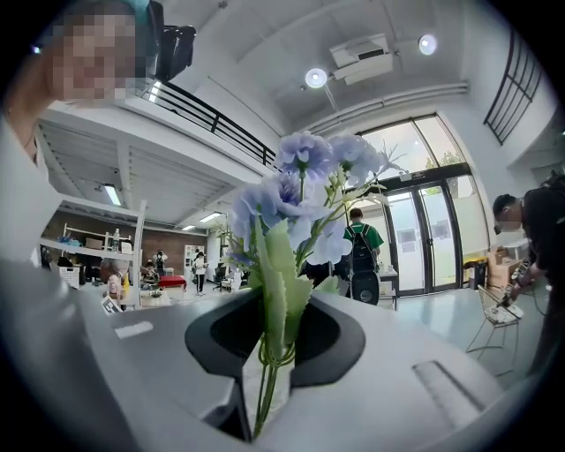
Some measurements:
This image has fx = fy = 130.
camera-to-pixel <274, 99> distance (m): 3.24
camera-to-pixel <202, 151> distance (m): 1.50
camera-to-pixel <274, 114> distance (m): 3.54
